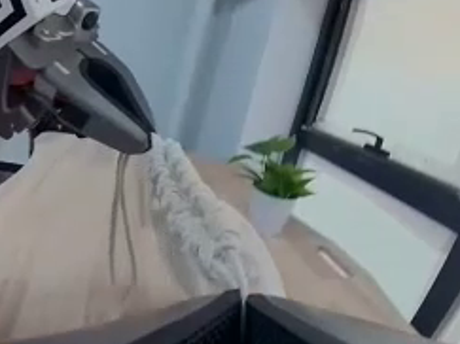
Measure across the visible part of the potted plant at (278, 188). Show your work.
True size ≈ 16.4 cm
Edge pixels: (264, 141), (287, 215)
Size in pixels = sqrt((287 - 264)^2 + (215 - 141)^2) = 77 px
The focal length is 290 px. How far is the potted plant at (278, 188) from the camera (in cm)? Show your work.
Depth = focal length * true size / size in pixels = 290 * 16.4 / 77 = 61.8 cm
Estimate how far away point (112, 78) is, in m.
0.247
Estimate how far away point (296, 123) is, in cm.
127.2
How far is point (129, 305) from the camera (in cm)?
33.6
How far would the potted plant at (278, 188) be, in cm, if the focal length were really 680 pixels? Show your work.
Depth = focal length * true size / size in pixels = 680 * 16.4 / 77 = 144.8 cm
